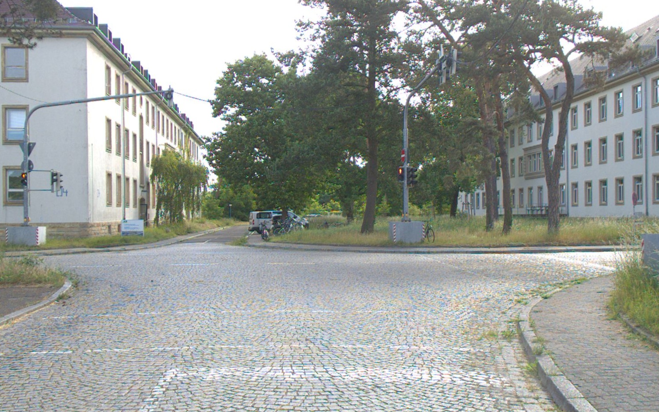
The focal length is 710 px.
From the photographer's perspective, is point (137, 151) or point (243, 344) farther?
point (137, 151)

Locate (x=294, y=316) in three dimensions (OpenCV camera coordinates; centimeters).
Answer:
(-52, 157, 1049)

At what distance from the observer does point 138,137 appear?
191ft

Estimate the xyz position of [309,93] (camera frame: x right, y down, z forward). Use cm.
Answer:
(-102, -554, 3655)

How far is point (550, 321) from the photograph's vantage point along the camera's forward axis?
9.67 metres

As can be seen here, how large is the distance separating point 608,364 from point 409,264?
1430cm

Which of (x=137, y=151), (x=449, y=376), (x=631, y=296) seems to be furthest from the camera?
(x=137, y=151)

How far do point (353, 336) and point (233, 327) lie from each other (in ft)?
5.58

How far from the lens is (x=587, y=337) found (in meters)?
8.40

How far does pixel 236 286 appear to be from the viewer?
14.9 meters

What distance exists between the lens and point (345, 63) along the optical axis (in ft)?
122

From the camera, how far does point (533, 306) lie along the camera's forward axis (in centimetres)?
1143

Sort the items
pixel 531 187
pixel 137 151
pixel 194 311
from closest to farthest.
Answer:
pixel 194 311 → pixel 137 151 → pixel 531 187

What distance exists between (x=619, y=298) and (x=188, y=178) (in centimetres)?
5337

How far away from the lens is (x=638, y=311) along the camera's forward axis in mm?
9215

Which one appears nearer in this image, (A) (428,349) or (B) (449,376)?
(B) (449,376)

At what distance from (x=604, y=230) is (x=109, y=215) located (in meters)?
31.2

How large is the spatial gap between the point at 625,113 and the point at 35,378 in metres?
59.0

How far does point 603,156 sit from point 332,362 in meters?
61.1

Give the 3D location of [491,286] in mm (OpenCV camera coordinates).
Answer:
(3477, 1638, 15140)

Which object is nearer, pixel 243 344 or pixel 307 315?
pixel 243 344

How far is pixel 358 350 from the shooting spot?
798cm

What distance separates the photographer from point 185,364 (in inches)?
286
